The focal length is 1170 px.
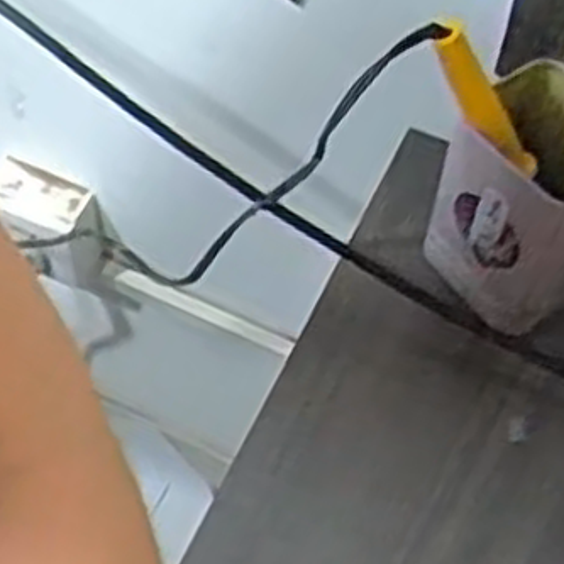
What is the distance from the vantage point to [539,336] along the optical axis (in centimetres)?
58.0

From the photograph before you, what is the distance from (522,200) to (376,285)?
0.269 ft

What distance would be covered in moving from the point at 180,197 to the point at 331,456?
0.15m

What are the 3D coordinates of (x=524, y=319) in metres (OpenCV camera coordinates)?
(0.116, 0.018, 0.583)

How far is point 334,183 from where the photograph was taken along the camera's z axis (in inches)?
28.90

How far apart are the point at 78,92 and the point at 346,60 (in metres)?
0.16

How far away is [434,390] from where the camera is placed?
0.56 meters

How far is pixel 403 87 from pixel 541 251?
0.14 meters

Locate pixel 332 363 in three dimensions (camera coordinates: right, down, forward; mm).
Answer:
(24, 39, 559)

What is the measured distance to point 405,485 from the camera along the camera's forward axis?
54.8cm

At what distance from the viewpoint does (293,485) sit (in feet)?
1.78

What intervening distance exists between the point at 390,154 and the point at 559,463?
0.716ft

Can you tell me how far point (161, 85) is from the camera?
2.377ft

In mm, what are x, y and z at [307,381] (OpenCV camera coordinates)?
(12, 47, 555)

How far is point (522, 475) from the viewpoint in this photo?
0.56 metres

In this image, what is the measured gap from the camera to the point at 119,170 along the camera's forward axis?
0.59m

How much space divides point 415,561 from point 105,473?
307 mm

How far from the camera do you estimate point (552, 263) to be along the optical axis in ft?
1.81
